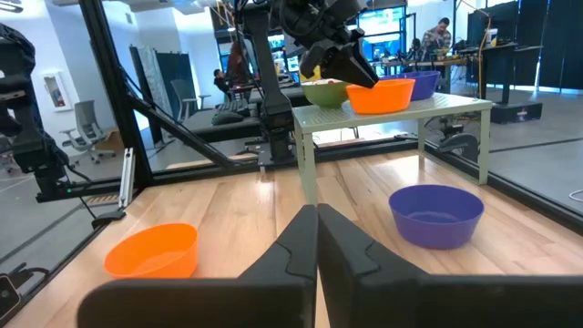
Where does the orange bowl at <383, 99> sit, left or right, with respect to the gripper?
Right

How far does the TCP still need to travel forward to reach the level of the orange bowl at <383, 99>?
394 millimetres

